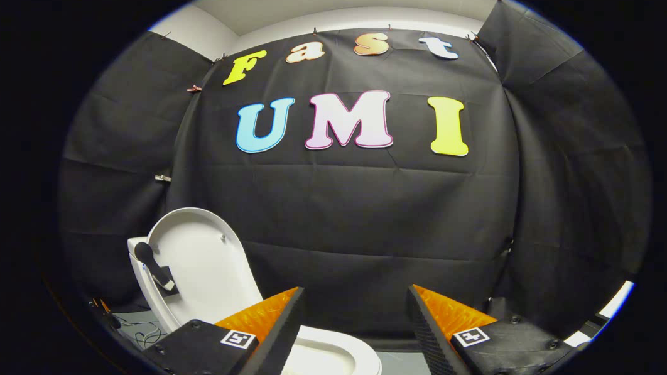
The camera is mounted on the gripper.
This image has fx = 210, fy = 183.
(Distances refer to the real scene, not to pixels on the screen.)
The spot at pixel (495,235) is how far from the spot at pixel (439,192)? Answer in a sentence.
A straight line from the spot at pixel (439,192) to the spot at pixel (495,235) would be 302 mm long.

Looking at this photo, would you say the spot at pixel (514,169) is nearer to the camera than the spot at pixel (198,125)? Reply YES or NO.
YES

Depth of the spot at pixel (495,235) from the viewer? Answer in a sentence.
The camera is separated from the spot at pixel (495,235) by 572 mm.

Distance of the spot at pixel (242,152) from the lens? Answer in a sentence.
From the lens, the spot at pixel (242,152) is about 928 mm away.

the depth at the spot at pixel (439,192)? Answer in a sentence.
Relative to the camera, the spot at pixel (439,192) sits at a depth of 667 mm.

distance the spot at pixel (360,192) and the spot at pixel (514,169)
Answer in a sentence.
Taking depth into account, the spot at pixel (360,192) and the spot at pixel (514,169) are 630 mm apart.

